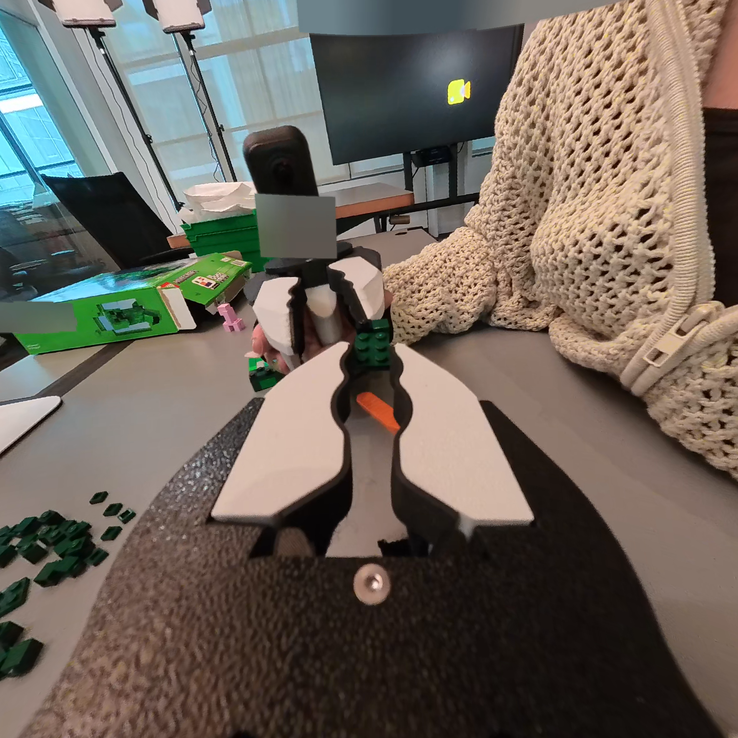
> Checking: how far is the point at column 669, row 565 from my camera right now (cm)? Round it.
It's about 14 cm away.
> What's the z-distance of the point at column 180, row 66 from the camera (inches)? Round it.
129 in or so.
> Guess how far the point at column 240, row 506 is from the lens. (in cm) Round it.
About 6 cm.
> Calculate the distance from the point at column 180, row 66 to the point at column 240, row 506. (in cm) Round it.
approx 495 cm
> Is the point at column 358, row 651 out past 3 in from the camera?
No.
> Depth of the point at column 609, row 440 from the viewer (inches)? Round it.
Close to 8 in.
